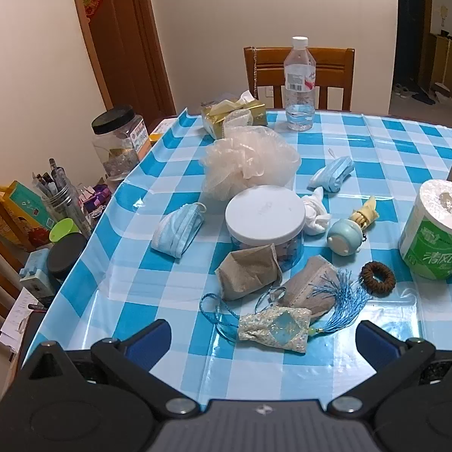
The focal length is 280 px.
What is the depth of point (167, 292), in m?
0.364
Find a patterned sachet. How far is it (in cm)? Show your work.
Position in the image: (274, 332)
Edge pixels: (239, 320), (309, 331)
Apparent span = √((309 − 239)² + (331 − 320)²) = 71 px
Actual span ≈ 7.8 cm
Depth = focal length × actual span / apparent span = 280 × 7.8 / 71 = 30.8 cm
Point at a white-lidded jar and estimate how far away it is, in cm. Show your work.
Position in the image: (265, 218)
Edge pixels: (226, 224), (302, 229)
Apparent span = √((302 − 226)² + (229 − 224)²) = 76 px
Actual span ≈ 9.0 cm
Depth = focal length × actual span / apparent span = 280 × 9.0 / 76 = 33.2 cm
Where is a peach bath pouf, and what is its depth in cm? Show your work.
Position in the image: (248, 163)
Edge pixels: (204, 169), (294, 147)
Apparent span = √((294 − 204)² + (169 − 147)²) = 93 px
Actual span ≈ 13.0 cm
Depth = focal length × actual span / apparent span = 280 × 13.0 / 93 = 39.1 cm
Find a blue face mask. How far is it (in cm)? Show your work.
Position in the image: (177, 234)
Edge pixels: (163, 253), (192, 203)
Apparent span = √((192 − 163)² + (253 − 203)²) = 58 px
Actual span ≈ 8.6 cm
Depth = focal length × actual span / apparent span = 280 × 8.6 / 58 = 41.5 cm
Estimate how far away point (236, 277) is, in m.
0.328
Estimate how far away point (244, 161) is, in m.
0.359
